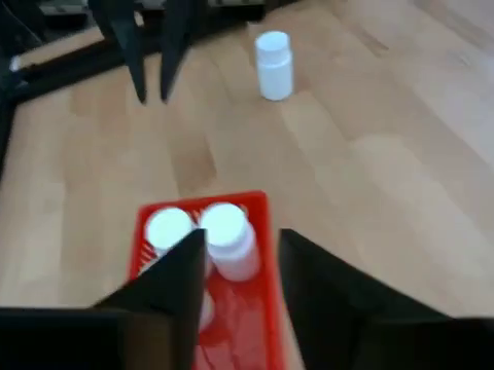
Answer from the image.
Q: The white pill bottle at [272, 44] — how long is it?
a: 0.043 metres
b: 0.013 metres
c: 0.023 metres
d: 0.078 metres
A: d
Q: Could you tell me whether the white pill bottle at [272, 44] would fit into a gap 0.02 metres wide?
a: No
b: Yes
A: a
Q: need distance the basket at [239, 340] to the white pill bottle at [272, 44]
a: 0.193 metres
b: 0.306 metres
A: b
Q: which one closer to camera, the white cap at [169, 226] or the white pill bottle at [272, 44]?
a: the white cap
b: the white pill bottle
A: a
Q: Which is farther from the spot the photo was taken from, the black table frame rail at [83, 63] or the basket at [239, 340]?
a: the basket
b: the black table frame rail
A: b
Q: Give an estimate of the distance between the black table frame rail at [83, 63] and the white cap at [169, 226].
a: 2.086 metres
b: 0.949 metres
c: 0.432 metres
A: c
